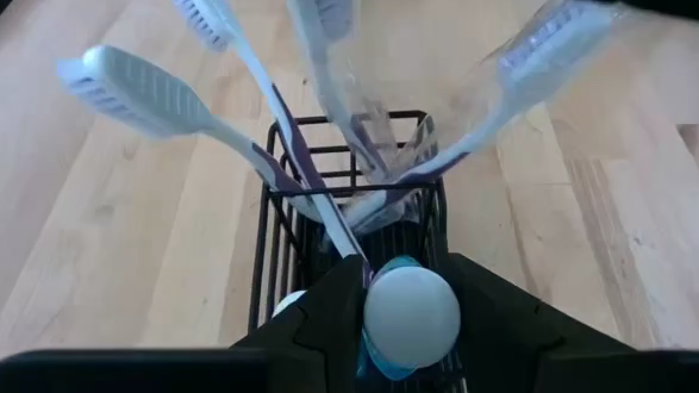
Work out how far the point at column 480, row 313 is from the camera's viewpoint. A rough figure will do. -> 0.08 metres, roughly.
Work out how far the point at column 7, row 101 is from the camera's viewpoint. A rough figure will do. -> 0.35 metres, roughly.
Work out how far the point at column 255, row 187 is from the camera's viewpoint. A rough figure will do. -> 0.28 metres, roughly.
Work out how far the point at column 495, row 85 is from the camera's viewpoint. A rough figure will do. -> 0.11 metres, roughly.
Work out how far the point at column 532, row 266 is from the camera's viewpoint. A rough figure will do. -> 0.24 metres, roughly.
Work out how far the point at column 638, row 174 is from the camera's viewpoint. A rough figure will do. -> 0.26 metres, roughly.
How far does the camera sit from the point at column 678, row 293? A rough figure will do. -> I'd estimate 0.22 metres.
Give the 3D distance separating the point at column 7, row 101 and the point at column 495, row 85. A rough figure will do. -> approx 0.42 metres
